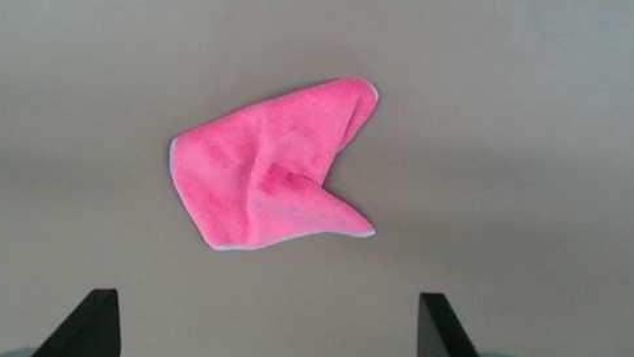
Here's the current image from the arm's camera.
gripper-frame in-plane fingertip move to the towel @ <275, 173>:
1.8 cm left / 3.7 cm down
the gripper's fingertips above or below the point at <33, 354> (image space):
above
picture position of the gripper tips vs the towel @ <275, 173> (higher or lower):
lower
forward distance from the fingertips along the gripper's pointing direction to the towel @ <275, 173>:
35.4 cm
